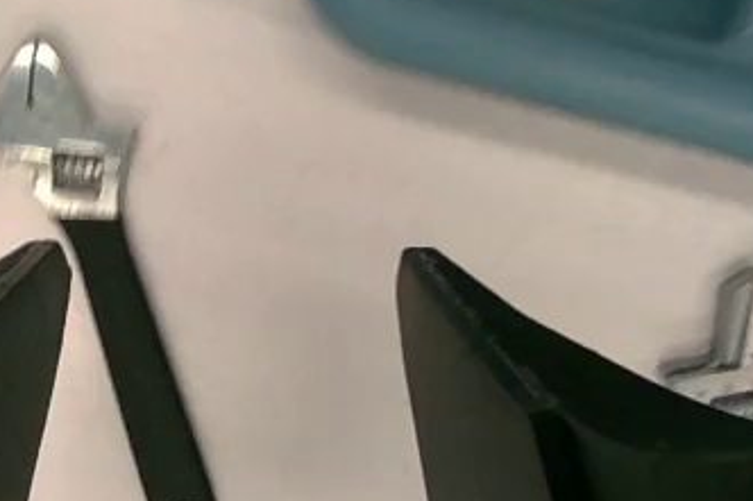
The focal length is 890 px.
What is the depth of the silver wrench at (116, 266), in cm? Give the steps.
True size ≈ 16.7 cm
Opposite edges: (20, 46), (208, 474)
Size in the image = sqrt((208 - 20)^2 + (474 - 46)^2) = 467 px
Depth = focal length * true size / size in the image = 890 * 16.7 / 467 = 31.8 cm
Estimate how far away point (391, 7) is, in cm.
20.7
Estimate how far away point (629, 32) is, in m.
0.253
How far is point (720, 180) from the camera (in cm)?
30.9
